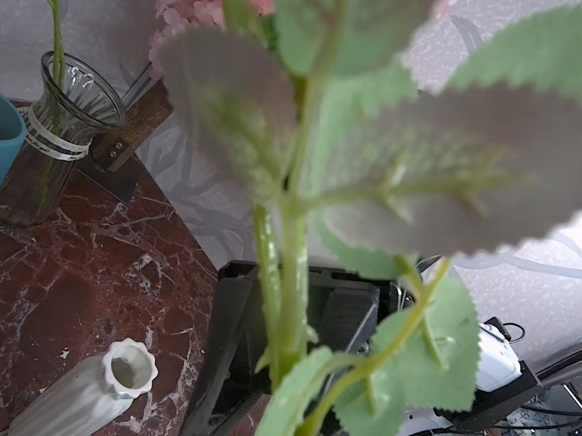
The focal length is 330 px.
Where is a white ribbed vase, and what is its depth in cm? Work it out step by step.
Pixel: (100, 388)
Endpoints: (60, 379), (97, 429)
Span in pixels = sqrt((97 - 60)**2 + (429 - 379)**2) = 62 px
Actual span ~ 5.6 cm
Depth = focal length * actual span / span in pixels = 330 * 5.6 / 62 = 29.8 cm
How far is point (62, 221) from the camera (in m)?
0.535
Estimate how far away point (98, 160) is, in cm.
65.4
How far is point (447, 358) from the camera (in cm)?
8.6
